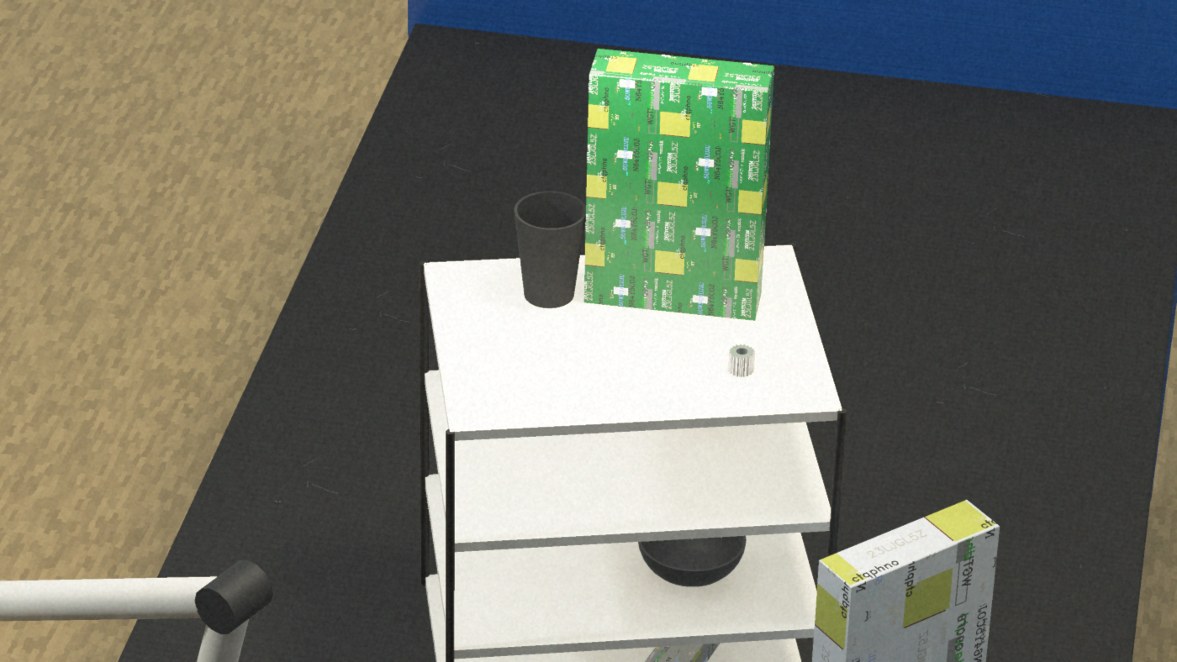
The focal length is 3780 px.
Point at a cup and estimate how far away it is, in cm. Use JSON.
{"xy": [550, 246], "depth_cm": 393.5}
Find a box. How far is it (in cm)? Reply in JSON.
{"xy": [677, 183], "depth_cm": 389.9}
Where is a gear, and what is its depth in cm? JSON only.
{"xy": [741, 360], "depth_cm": 387.9}
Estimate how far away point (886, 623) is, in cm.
389.8
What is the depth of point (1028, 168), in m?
5.077
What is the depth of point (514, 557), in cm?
409.5
